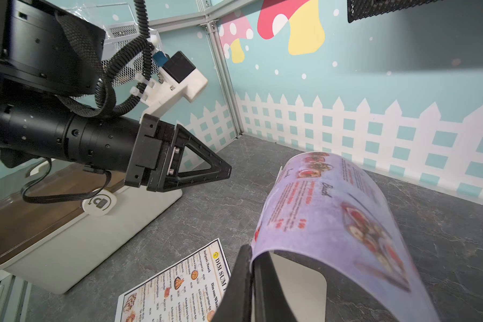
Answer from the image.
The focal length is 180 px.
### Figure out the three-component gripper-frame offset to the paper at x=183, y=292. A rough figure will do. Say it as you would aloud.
Thirteen centimetres to the left, twenty-seven centimetres down and thirteen centimetres forward.

